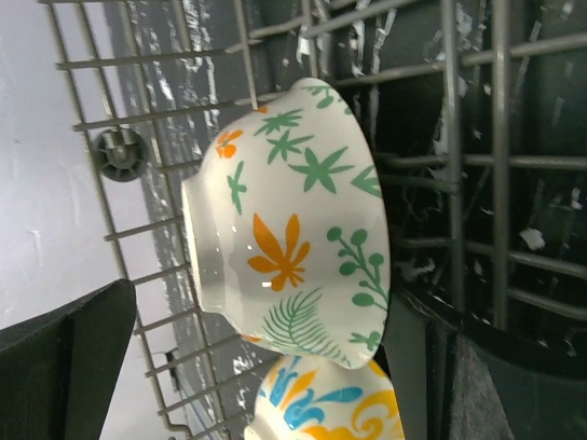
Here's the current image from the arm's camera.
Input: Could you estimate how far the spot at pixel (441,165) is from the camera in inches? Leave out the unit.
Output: 5.9
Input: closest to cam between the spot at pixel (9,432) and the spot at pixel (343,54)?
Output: spot at pixel (9,432)
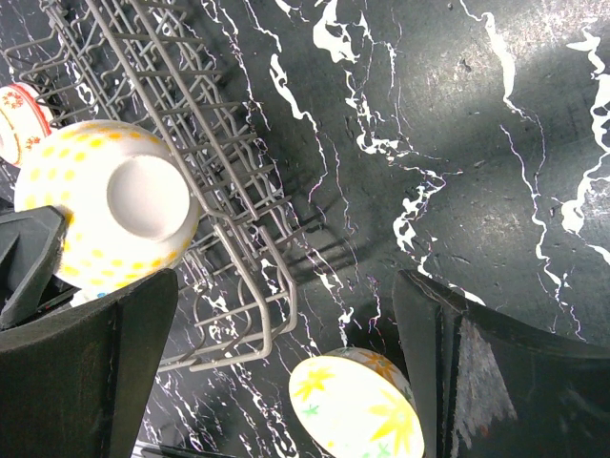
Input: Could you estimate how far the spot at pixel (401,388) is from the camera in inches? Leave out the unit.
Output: 11.1
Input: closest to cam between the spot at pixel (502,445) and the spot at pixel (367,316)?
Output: spot at pixel (502,445)
